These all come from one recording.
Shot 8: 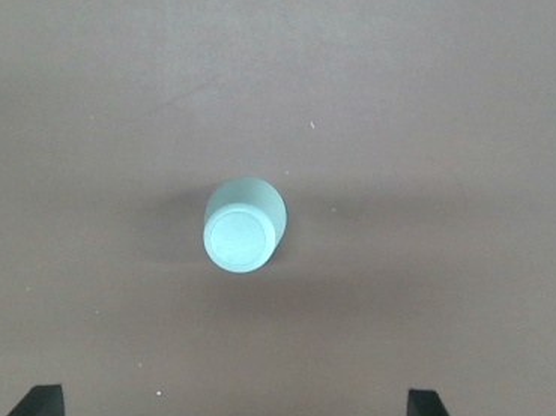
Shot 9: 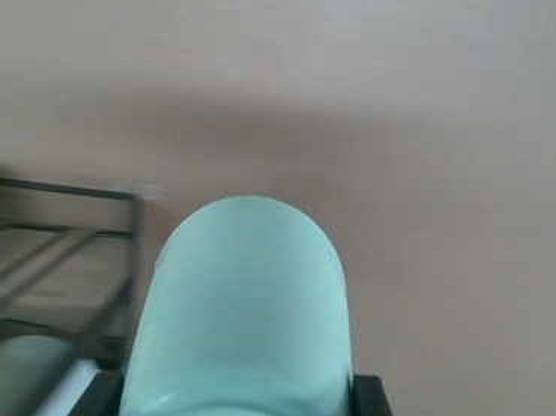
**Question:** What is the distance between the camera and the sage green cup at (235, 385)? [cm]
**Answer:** 12.9 centimetres

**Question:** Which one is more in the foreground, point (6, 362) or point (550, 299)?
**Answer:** point (6, 362)

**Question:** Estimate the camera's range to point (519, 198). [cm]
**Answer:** 38.5 centimetres

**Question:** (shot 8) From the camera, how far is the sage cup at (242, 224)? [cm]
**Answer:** 45.2 centimetres

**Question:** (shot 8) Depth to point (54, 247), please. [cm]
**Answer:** 54.5 centimetres

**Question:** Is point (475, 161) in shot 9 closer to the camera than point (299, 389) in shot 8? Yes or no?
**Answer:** yes

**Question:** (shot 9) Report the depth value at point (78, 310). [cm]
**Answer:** 41.6 centimetres

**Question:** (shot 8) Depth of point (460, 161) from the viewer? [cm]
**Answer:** 52.6 centimetres

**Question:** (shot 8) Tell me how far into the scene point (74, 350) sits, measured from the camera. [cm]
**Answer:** 56.4 centimetres

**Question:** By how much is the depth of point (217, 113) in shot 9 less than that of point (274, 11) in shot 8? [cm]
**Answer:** 12.3 centimetres

